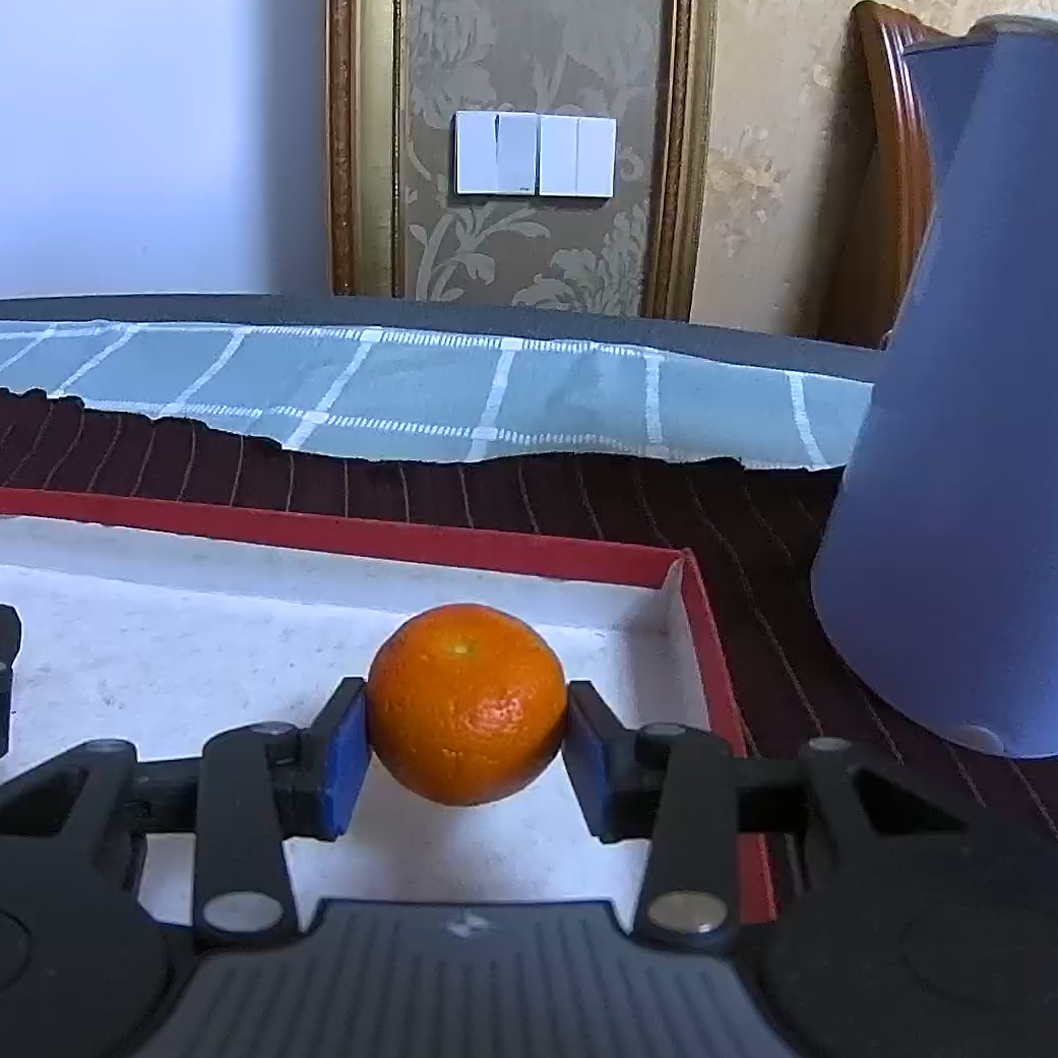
the orange at [464, 689] distance from the blue kettle at [1029, 505]: 17 centimetres
the orange observed depth: 13 centimetres
the orange width, estimated: 4 centimetres
